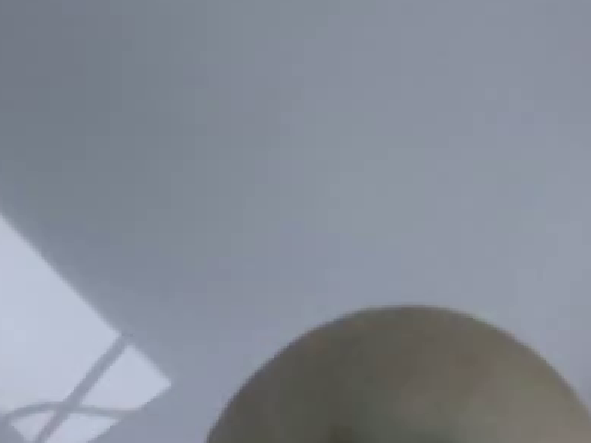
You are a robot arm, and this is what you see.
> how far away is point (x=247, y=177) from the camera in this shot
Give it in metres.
About 0.229m
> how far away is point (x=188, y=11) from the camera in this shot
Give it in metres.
About 0.230m
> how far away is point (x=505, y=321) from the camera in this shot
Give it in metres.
About 0.216m
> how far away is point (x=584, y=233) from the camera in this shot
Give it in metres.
About 0.209m
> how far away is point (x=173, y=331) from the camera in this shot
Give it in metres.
About 0.238m
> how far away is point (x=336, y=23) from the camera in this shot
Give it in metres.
About 0.220m
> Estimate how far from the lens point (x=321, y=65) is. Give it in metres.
About 0.222m
